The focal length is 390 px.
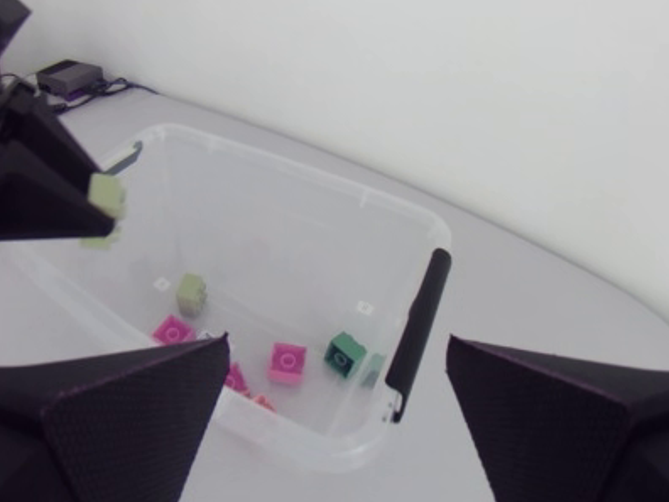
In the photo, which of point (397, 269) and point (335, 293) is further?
point (335, 293)

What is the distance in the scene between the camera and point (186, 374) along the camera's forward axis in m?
0.08

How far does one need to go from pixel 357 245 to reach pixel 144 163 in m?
0.21

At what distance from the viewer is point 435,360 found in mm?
387

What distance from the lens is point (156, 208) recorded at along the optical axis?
0.36 m

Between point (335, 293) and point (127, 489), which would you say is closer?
point (127, 489)

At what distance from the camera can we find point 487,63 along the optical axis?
1.476ft

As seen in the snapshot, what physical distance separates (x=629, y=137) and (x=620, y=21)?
16.3 centimetres

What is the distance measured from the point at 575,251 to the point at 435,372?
0.35 metres

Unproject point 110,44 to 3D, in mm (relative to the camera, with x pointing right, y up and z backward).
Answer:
(-586, 533, -771)

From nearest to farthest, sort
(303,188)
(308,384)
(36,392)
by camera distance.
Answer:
(36,392)
(303,188)
(308,384)

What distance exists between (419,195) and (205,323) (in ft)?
1.28

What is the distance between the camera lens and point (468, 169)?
56.0cm

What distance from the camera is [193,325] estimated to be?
0.38 metres

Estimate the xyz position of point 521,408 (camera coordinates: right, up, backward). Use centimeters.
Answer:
(3.7, -3.1, -6.5)

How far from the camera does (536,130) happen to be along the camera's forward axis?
0.47m

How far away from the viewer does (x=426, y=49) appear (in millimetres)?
481

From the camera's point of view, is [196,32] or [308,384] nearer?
[308,384]

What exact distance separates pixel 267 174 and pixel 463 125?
1.134 ft

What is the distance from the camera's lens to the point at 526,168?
1.672 ft

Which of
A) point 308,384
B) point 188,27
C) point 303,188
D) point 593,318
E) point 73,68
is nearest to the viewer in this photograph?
point 303,188

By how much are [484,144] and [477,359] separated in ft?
1.68

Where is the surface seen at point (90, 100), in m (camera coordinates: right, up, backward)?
(-0.592, 0.361, -0.742)
